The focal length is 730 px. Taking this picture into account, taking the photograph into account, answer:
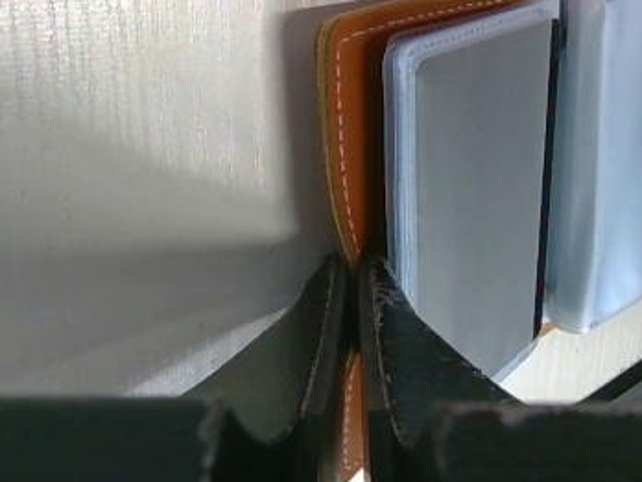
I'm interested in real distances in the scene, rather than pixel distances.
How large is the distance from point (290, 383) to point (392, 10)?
0.070 meters

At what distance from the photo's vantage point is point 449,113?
13.2 cm

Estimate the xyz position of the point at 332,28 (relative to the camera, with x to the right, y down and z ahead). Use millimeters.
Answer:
(2, -35, 117)

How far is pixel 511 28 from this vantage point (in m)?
0.138

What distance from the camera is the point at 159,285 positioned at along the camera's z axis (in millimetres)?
120

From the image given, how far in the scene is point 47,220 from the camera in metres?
0.105

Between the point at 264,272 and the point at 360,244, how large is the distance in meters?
0.019

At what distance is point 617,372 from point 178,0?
0.212 metres

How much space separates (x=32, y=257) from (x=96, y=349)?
2.0 cm

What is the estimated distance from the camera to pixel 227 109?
11.4cm

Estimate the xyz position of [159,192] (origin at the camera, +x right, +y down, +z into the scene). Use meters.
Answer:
(-0.025, -0.008, 0.113)

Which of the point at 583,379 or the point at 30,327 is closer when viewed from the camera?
the point at 30,327

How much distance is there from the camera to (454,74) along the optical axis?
130 mm

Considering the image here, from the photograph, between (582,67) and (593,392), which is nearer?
(582,67)

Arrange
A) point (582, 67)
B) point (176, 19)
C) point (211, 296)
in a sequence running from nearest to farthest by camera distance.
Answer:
point (176, 19)
point (211, 296)
point (582, 67)

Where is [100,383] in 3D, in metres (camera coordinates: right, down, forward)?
(-0.036, 0.023, 0.121)

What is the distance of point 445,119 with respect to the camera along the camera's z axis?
132 millimetres

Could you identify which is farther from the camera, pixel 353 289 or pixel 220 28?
pixel 353 289

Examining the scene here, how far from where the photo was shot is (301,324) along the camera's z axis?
4.13 inches

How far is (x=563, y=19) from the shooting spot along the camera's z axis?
0.150 metres

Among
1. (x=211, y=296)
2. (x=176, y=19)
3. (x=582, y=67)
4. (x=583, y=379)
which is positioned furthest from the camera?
(x=583, y=379)

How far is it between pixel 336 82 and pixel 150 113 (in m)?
0.032
